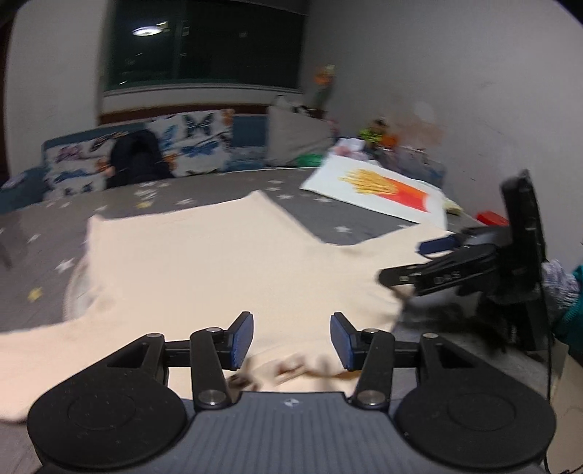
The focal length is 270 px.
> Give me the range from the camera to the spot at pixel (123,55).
The spot at pixel (123,55) sits about 1571 millimeters away.
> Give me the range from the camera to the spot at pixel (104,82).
The spot at pixel (104,82) sits about 1568 millimeters away.
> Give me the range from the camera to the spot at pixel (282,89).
The spot at pixel (282,89) sits about 2483 millimeters away.
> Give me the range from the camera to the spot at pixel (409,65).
The spot at pixel (409,65) sits about 1499 millimeters away.
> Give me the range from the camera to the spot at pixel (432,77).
The spot at pixel (432,77) sits about 1388 millimeters away.
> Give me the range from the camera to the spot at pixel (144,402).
The spot at pixel (144,402) sits about 51 millimeters away.
